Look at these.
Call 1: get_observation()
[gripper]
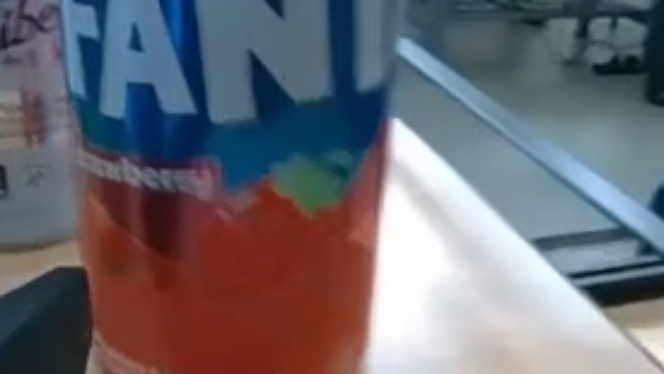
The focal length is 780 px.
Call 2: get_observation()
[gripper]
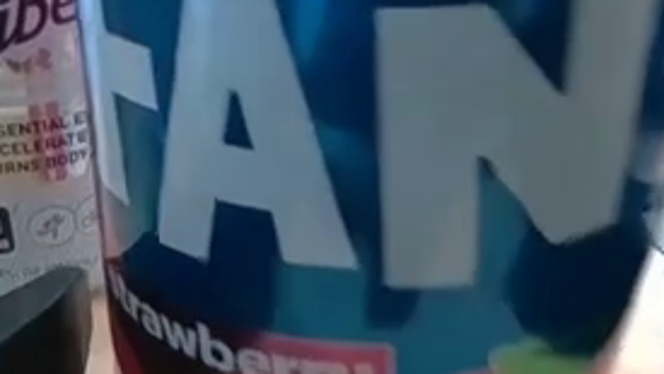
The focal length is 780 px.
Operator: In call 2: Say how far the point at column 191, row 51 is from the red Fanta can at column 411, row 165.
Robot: 1.9 cm
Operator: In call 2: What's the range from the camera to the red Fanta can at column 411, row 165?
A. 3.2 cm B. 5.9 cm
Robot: B
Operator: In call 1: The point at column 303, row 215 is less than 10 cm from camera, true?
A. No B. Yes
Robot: A
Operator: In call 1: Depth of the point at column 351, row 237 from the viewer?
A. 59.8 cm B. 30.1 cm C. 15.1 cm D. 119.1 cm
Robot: C
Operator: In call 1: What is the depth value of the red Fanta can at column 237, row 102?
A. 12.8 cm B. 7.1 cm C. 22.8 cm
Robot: A
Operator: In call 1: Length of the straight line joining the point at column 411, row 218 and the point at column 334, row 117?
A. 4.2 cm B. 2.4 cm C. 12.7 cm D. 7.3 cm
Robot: C
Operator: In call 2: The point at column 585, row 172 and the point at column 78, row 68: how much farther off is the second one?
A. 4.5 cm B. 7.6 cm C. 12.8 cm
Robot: B
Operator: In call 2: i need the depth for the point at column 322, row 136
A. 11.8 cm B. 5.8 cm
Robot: B
